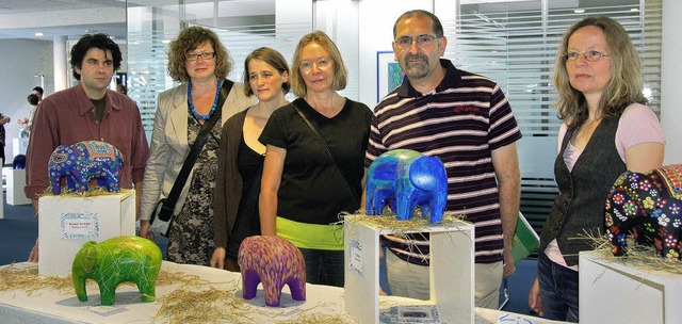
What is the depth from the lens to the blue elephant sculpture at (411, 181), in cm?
195.3
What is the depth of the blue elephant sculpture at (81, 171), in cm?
251.4
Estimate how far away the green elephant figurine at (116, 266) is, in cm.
214.5
